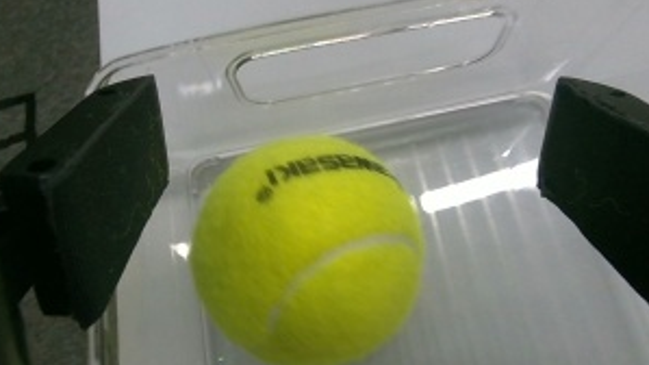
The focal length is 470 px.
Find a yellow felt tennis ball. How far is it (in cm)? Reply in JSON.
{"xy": [309, 250], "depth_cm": 11.6}
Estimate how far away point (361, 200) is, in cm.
12.1
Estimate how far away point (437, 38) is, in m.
0.206
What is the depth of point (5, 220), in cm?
6.8
